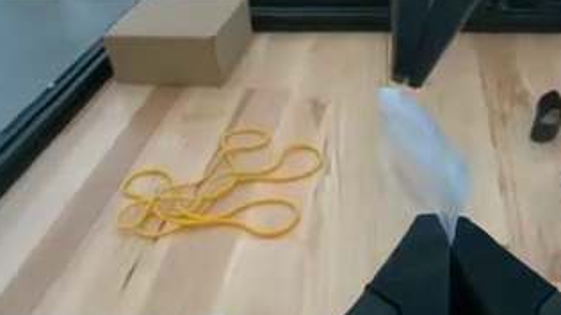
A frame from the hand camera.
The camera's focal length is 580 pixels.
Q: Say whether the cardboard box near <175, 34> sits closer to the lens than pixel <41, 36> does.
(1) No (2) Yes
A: 2
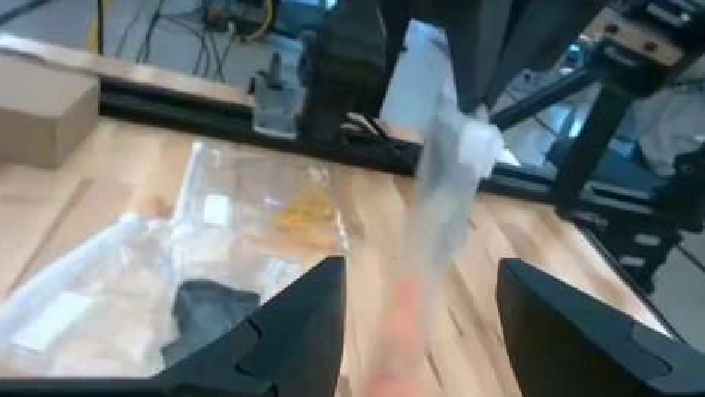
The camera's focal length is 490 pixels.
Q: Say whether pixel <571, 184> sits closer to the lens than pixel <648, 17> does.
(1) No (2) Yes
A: 1
